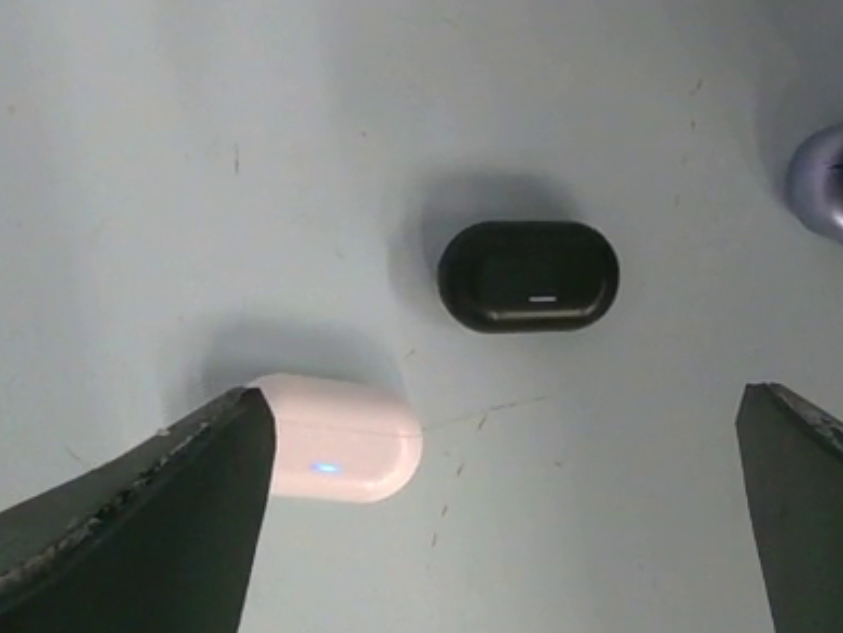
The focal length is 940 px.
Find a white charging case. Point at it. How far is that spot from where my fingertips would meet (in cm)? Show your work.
Where the fingertips would meet: pixel (503, 407), depth ≈ 14.9 cm
White charging case: pixel (349, 432), depth ≈ 30.6 cm
Ahead = object depth − fingertip depth = 30.6 − 14.9 = 15.7 cm
Right of the fingertips ≈ -5.2 cm
Down from the fingertips ≈ 2.9 cm
Total distance = √(ahead² + right² + down²) = √(15.7² + (-5.2)² + 2.9²) = 16.8 cm
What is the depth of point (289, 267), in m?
0.320
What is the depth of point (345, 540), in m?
0.329
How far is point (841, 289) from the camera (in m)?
0.398
